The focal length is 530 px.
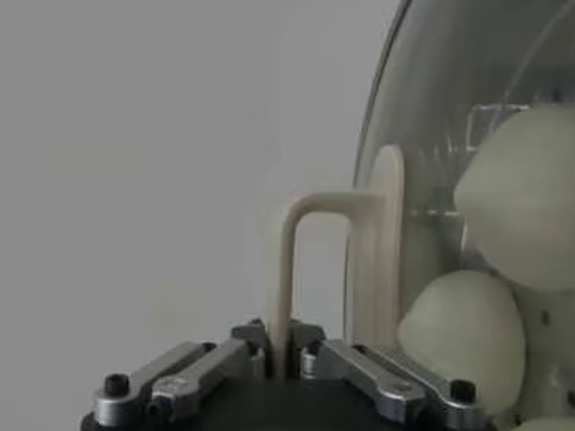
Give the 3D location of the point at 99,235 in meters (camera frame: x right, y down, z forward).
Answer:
(-0.181, 0.019, 0.495)

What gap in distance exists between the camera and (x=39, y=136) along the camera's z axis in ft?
1.600

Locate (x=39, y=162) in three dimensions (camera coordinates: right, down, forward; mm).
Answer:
(-239, -51, 488)

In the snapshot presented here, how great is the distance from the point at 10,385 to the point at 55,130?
246 millimetres

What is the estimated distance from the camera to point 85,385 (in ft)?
1.621

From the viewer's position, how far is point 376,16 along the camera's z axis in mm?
526

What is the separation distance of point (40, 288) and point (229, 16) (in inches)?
12.58

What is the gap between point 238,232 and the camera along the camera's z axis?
514 millimetres

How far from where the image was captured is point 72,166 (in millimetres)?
492

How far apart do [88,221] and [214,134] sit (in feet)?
0.483

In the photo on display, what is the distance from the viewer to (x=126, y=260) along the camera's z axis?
49.9 cm

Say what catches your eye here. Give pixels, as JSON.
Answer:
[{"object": "cream-white bar handle", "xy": [336, 264]}]

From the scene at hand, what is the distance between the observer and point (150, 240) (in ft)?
1.648

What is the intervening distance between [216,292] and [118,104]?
0.676 feet

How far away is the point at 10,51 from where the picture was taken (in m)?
0.482
